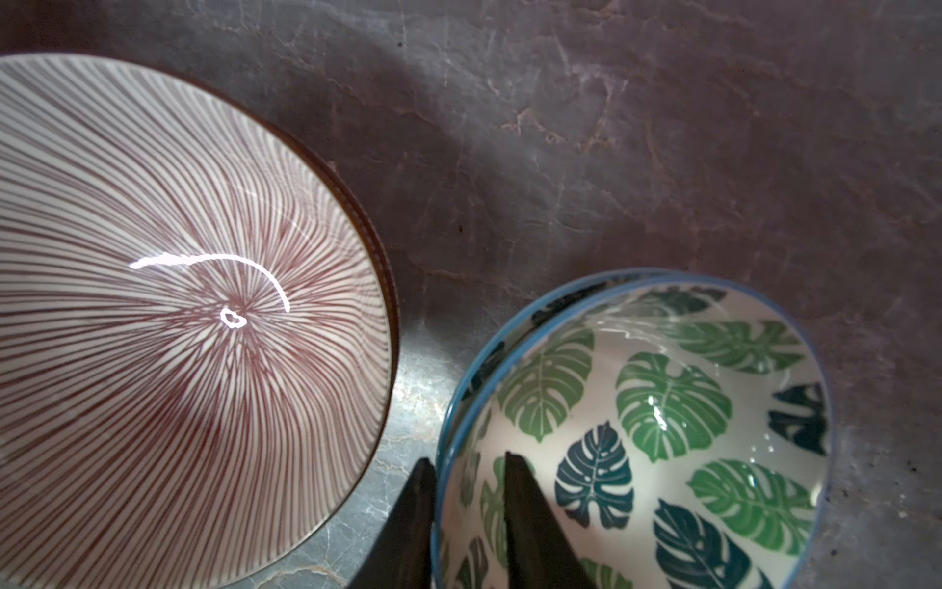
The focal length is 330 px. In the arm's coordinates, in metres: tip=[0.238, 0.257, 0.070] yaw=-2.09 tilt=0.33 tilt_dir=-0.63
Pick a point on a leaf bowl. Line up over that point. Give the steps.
Leaf bowl: pixel (659, 403)
Spot straight below the gripper: (462, 386)
Error right in the picture ≈ 0.078 m
Error up in the picture ≈ 0.003 m
Picture right, in the arm's axes = (cos(yaw), sin(yaw)) = (cos(-2.09), sin(-2.09)) = (-0.496, -0.868)
Picture up, in the arm's axes = (-sin(yaw), cos(yaw)) = (0.868, -0.496)
Move = error right × picture right + error up × picture up = 0.078 × (-0.496, -0.868) + 0.003 × (0.868, -0.496) = (-0.036, -0.069) m
Target = tip + move = (0.238, 0.257) + (-0.036, -0.069) = (0.202, 0.188) m
Distance to move = √((-0.036)² + (-0.069)²) = 0.078 m
Lined up already (within 0.02 m)? 0.078 ≥ 0.02, so no
